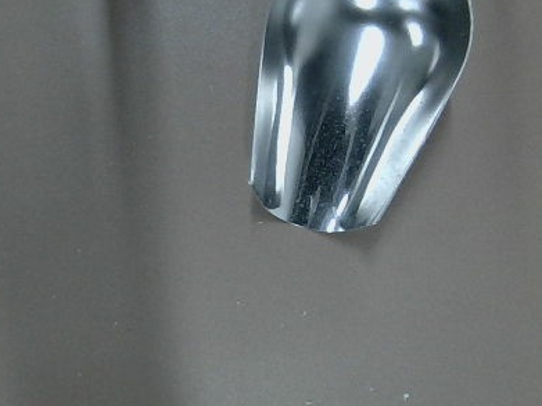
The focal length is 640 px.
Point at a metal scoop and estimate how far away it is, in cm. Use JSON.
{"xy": [369, 29], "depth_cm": 31.1}
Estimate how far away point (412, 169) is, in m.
0.339
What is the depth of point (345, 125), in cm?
31.6
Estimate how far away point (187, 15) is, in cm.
34.0
